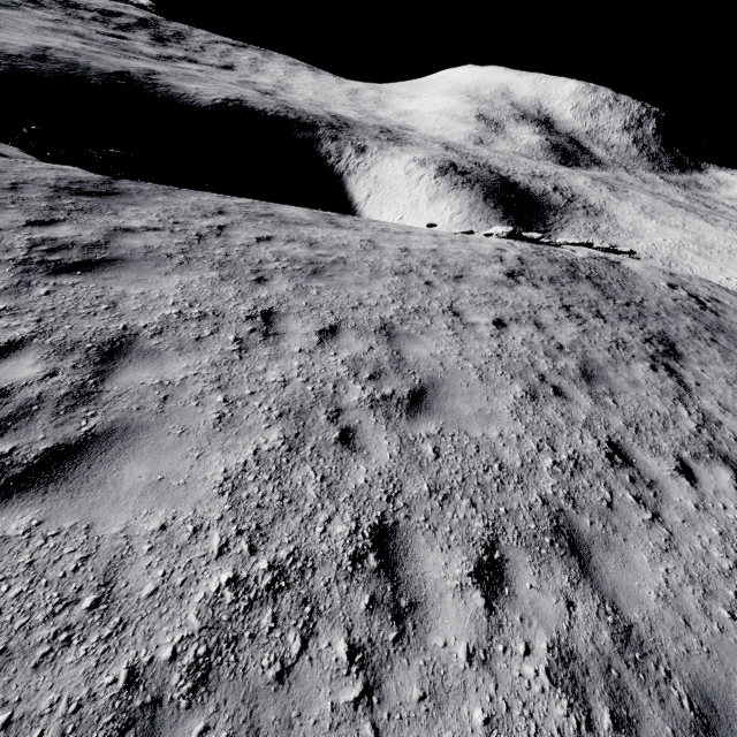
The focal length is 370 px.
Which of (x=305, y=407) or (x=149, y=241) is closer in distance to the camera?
(x=305, y=407)

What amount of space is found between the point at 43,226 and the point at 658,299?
58.1 ft

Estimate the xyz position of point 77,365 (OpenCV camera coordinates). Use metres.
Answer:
(-3.39, -0.03, 4.29)

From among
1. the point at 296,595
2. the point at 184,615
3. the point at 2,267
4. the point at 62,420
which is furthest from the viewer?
the point at 2,267

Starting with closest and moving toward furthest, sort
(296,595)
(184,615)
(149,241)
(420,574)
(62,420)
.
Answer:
(184,615), (296,595), (420,574), (62,420), (149,241)

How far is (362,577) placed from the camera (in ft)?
10.4

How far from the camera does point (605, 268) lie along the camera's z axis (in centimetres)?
1545

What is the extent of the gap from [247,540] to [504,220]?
79.9 m

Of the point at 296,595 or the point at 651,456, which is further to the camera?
the point at 651,456

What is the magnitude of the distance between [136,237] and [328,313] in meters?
4.22

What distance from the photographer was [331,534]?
134 inches

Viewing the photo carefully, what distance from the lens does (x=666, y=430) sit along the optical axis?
247 inches

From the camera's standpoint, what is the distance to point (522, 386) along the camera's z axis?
6.29 metres

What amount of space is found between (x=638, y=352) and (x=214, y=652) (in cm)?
999

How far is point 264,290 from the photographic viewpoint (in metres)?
6.81

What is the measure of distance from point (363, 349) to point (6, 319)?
4682mm

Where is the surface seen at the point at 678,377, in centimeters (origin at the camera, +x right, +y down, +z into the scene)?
(689, 19, 818)

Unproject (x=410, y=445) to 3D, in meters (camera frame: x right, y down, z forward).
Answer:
(0.52, 0.95, 4.55)

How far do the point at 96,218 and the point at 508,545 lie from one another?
9.39 m

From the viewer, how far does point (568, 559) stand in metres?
3.80

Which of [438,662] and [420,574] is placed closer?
[438,662]

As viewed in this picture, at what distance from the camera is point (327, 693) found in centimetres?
251

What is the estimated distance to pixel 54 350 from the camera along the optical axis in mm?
4395
